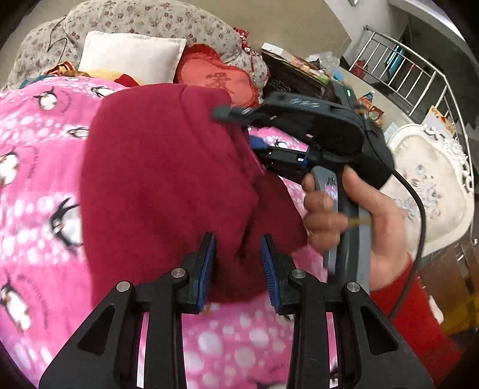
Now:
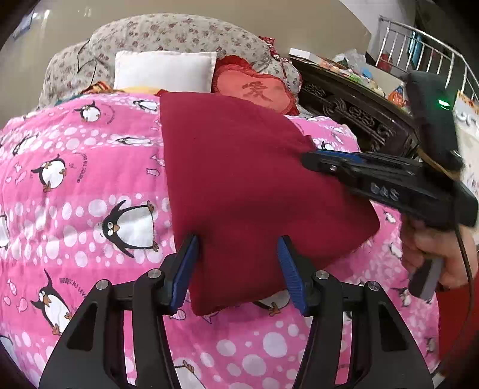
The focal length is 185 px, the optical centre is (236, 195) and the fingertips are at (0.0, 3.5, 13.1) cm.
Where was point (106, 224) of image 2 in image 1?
[52, 222]
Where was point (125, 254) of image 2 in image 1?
[69, 251]
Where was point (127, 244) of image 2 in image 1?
[71, 242]
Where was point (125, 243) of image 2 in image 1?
[68, 240]
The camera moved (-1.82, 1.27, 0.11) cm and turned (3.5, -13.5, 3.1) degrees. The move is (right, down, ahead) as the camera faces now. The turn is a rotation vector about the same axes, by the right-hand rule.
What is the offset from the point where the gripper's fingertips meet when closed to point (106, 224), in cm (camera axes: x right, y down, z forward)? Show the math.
In image 1: (52, 222)
Lens distortion: too large to triangulate
Depth by eye ≈ 13.0 cm
Right of the camera ≈ -11.4 cm
Down from the camera ≈ 2.6 cm
Offset = (right, down, depth) - fingertips = (-11.4, 2.6, 13.0) - (0.0, 3.5, 13.1) = (-11.4, -0.9, -0.1) cm
Between the fingers? no
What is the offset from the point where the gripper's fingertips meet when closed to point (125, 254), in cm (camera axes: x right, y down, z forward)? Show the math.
In image 1: (69, 251)
Lens distortion: too large to triangulate
Depth by eye ≈ 12.7 cm
Right of the camera ≈ -9.2 cm
Down from the camera ≈ 4.9 cm
Offset = (right, down, depth) - fingertips = (-9.2, 4.9, 12.7) - (0.0, 3.5, 13.1) = (-9.2, 1.4, -0.4) cm
Between the fingers? no
